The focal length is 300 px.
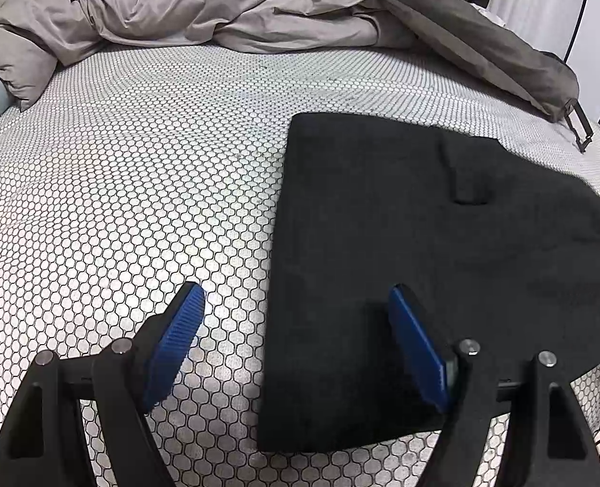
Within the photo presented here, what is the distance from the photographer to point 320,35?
0.475 m

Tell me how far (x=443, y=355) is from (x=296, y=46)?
1.846 ft

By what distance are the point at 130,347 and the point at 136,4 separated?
2.203ft

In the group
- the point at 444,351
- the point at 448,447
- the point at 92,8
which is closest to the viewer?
the point at 448,447

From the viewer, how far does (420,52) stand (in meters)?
0.557

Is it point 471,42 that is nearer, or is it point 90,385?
point 90,385

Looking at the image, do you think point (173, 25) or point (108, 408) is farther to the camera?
point (173, 25)

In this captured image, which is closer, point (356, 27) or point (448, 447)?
point (448, 447)

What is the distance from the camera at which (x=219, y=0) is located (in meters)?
0.418

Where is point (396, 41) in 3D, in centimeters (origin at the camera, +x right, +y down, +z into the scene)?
(22.1, -44.8, 53.2)

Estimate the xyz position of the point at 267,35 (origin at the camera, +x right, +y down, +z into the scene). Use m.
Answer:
(-0.061, -0.385, 0.455)

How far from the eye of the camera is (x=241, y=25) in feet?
1.472

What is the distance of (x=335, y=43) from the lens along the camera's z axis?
492mm

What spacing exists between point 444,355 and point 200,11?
65.2 cm

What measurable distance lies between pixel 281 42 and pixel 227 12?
0.428ft

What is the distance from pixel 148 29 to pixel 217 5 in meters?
0.155

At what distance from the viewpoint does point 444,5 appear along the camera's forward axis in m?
0.416

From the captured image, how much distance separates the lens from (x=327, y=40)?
48.3 cm

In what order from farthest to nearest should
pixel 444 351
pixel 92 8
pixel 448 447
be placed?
1. pixel 92 8
2. pixel 444 351
3. pixel 448 447

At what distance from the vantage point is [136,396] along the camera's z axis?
6.5cm

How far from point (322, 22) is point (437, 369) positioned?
0.608 meters

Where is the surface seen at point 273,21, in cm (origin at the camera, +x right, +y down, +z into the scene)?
(-5.0, -41.5, 44.7)

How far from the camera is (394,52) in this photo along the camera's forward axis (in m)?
0.547
